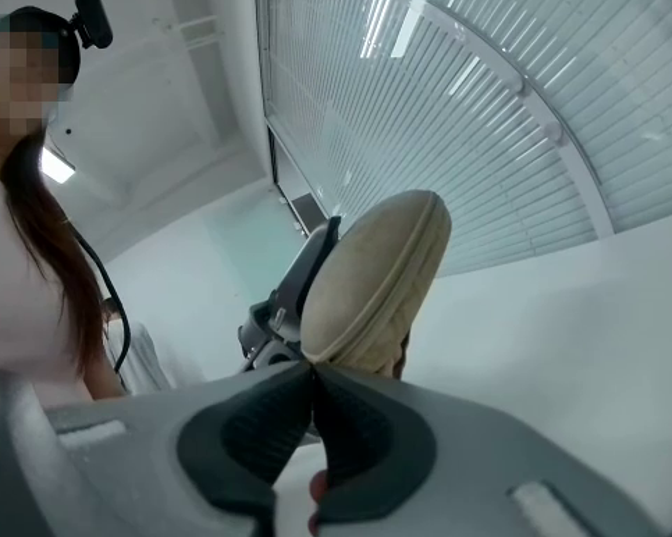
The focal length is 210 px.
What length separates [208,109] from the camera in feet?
5.727

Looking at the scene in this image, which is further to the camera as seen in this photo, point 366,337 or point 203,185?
point 203,185

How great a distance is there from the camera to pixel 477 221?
0.470 meters

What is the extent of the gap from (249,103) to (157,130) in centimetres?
140.0

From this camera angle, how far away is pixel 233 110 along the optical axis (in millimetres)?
2099

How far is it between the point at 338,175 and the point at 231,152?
7.269ft

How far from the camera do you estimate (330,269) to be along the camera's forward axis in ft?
0.433

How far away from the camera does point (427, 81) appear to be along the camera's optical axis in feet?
1.194

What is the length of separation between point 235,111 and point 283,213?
1.507 metres

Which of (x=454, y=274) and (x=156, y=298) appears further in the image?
(x=156, y=298)

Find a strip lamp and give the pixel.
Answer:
[54,163]

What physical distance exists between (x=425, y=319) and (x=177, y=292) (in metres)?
2.367

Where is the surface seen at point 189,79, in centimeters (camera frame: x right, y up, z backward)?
(-138.6, 185.1, -130.0)

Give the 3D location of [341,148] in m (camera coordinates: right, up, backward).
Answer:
(0.031, 0.511, -0.814)

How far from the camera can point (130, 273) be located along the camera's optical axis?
1.806 meters

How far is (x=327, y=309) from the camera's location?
0.403 feet

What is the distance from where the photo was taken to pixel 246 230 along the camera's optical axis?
7.016 ft

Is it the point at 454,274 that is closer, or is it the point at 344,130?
the point at 454,274
